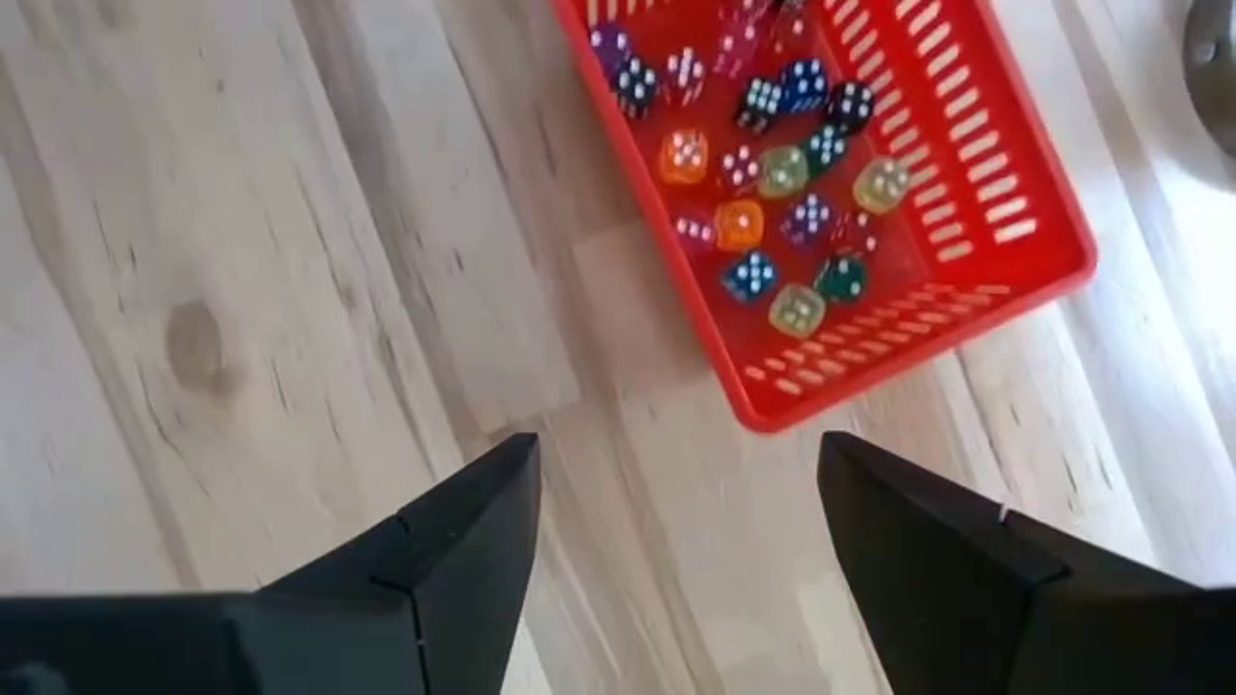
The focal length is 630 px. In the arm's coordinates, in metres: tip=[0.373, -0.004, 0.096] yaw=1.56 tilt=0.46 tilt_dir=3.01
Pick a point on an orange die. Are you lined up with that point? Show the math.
Orange die: pixel (740, 215)
Where the gripper would land: (644, 430)
Offset right in the picture ≈ 0.030 m
Offset up in the picture ≈ 0.071 m
Picture right, in the arm's axes = (cos(yaw), sin(yaw)) = (cos(1.56), sin(1.56)) = (0.011, 1.000)
Picture up, in the arm's axes = (-sin(yaw), cos(yaw)) = (-1.000, 0.011)
Move = offset right * picture right + offset up * picture up = 0.030 * (0.011, 1.000) + 0.071 * (-1.000, 0.011) = (-0.071, 0.031) m
New position = tip + move = (0.373, -0.004) + (-0.071, 0.031) = (0.302, 0.027) m
Distance to move = sqrt((-0.071)^2 + 0.031^2) = 0.077 m
Lined up (within 0.02 m)? 0.077 >= 0.02, so no
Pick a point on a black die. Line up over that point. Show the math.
Black die: pixel (761, 97)
Where the gripper would land: (644, 430)
Offset right in the picture ≈ 0.037 m
Offset up in the picture ≈ 0.110 m
Picture right, in the arm's axes = (cos(yaw), sin(yaw)) = (cos(1.56), sin(1.56)) = (0.011, 1.000)
Picture up, in the arm's axes = (-sin(yaw), cos(yaw)) = (-1.000, 0.011)
Move = offset right * picture right + offset up * picture up = 0.037 * (0.011, 1.000) + 0.110 * (-1.000, 0.011) = (-0.110, 0.038) m
New position = tip + move = (0.373, -0.004) + (-0.110, 0.038) = (0.263, 0.034) m
Distance to move = sqrt((-0.110)^2 + 0.038^2) = 0.116 m
Lined up already (within 0.02 m)? 0.116 >= 0.02, so no
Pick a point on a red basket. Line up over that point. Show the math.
Red basket: pixel (985, 232)
Where the gripper would land: (644, 430)
Offset right in the picture ≈ 0.107 m
Offset up in the picture ≈ 0.064 m
Picture right, in the arm's axes = (cos(yaw), sin(yaw)) = (cos(1.56), sin(1.56)) = (0.011, 1.000)
Picture up, in the arm's axes = (-sin(yaw), cos(yaw)) = (-1.000, 0.011)
Move = offset right * picture right + offset up * picture up = 0.107 * (0.011, 1.000) + 0.064 * (-1.000, 0.011) = (-0.063, 0.108) m
New position = tip + move = (0.373, -0.004) + (-0.063, 0.108) = (0.310, 0.104) m
Distance to move = sqrt((-0.063)^2 + 0.108^2) = 0.125 m
Lined up already (within 0.02 m)? 0.125 >= 0.02, so no
